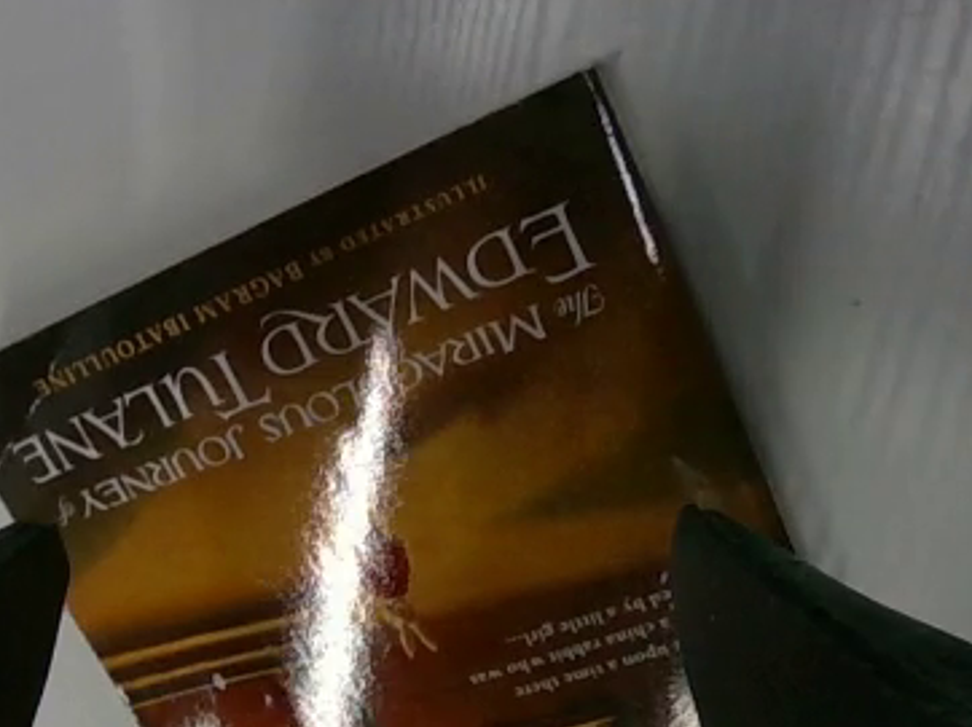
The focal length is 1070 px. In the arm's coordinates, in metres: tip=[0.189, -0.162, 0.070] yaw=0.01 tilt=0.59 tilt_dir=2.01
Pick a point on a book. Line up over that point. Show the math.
Book: pixel (363, 462)
Going straight down, the gripper lands at: (431, 444)
Error right in the image ~ -0.012 m
Error up in the image ~ -0.005 m
Image right, in the arm's axes = (cos(yaw), sin(yaw)) = (cos(0.01), sin(0.01)) = (1.000, 0.010)
Image up, in the arm's axes = (-sin(yaw), cos(yaw)) = (-0.010, 1.000)
Move = error right * image right + error up * image up = -0.012 * (1.000, 0.010) + (-0.005) * (-0.010, 1.000) = (-0.012, -0.005) m
Goal = tip + move = (0.189, -0.162) + (-0.012, -0.005) = (0.177, -0.167) m
Length of the move = sqrt((-0.012)**2 + (-0.005)**2) = 0.013 m
Lined up to begin with (within 0.02 m)? 0.013 < 0.02, so yes
